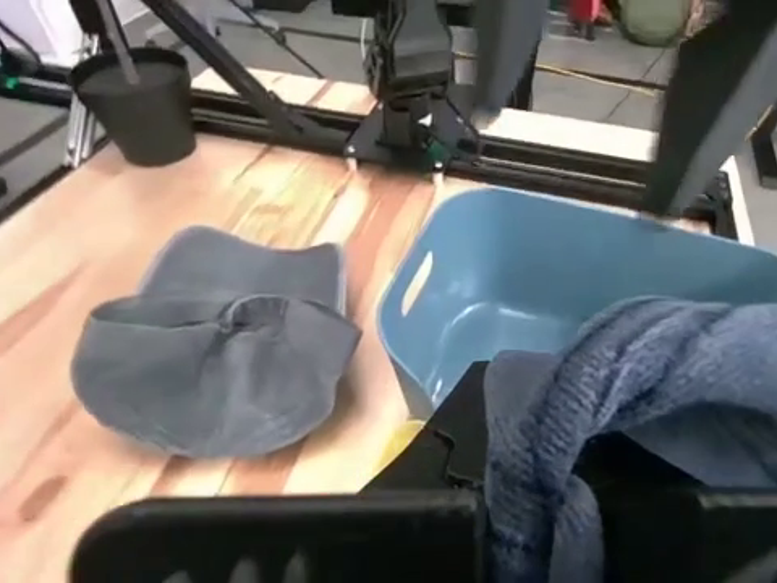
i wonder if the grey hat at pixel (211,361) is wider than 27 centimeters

no

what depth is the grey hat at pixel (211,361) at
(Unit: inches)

16.7 inches

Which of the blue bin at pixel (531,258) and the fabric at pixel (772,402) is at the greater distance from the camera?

the blue bin

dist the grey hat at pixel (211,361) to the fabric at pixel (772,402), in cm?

42.4 centimeters

